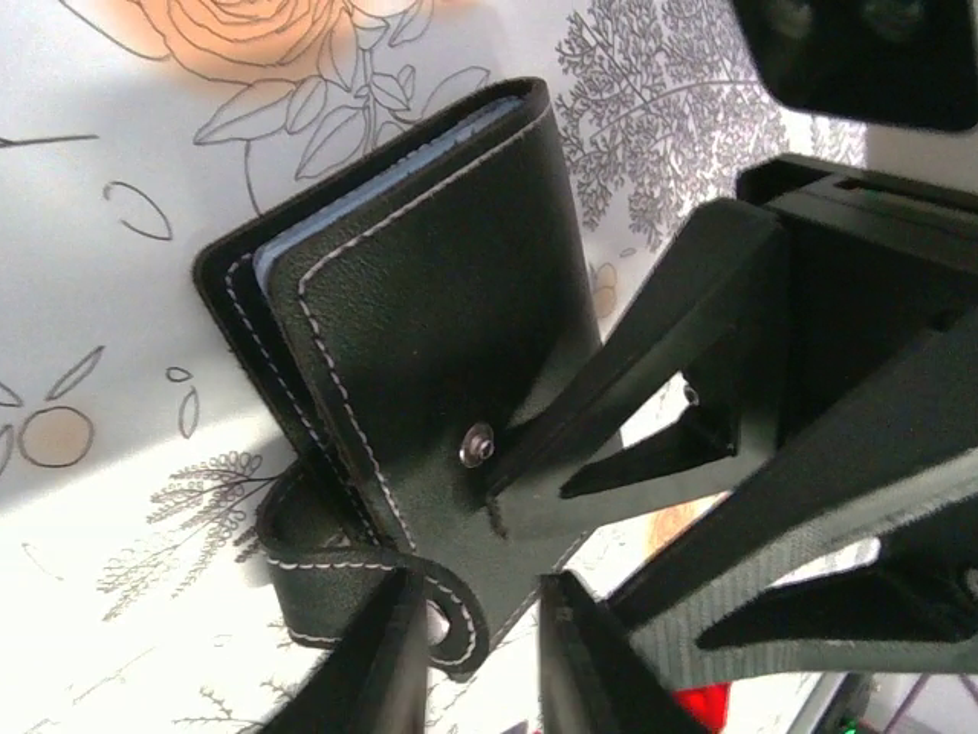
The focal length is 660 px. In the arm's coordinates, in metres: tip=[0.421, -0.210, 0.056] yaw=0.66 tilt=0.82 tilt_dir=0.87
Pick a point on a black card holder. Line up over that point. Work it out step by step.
Black card holder: pixel (410, 329)
Spot straight below the gripper: (370, 536)
Error right in the image ≈ 0.006 m
Error up in the image ≈ 0.036 m
Image right, in the arm's axes = (cos(yaw), sin(yaw)) = (cos(0.66), sin(0.66)) = (0.790, 0.613)
Image up, in the arm's axes = (-sin(yaw), cos(yaw)) = (-0.613, 0.790)
Move = error right * image right + error up * image up = 0.006 * (0.790, 0.613) + 0.036 * (-0.613, 0.790) = (-0.017, 0.032) m
Target = tip + move = (0.421, -0.210) + (-0.017, 0.032) = (0.404, -0.178) m
Length of the move = sqrt((-0.017)^2 + 0.032^2) = 0.036 m
Lined up before the move (within 0.02 m)? 0.036 >= 0.02, so no
